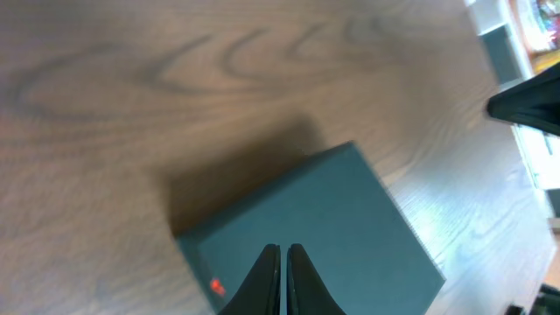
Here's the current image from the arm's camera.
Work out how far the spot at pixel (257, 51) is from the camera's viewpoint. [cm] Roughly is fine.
~37 centimetres
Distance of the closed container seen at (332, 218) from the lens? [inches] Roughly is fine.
~11 inches
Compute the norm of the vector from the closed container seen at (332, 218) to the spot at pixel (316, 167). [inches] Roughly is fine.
~2 inches
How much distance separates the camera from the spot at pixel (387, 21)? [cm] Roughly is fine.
~55 centimetres
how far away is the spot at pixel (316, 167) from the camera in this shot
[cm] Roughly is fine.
~28 centimetres
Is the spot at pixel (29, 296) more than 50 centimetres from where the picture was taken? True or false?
false
